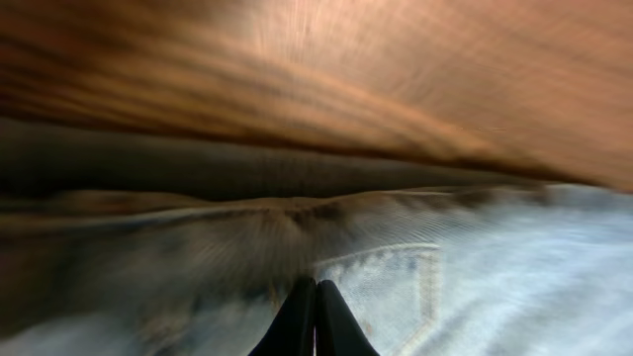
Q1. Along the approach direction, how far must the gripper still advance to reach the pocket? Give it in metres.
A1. 0.030 m.

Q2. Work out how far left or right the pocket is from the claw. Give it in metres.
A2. 0.029 m to the right.

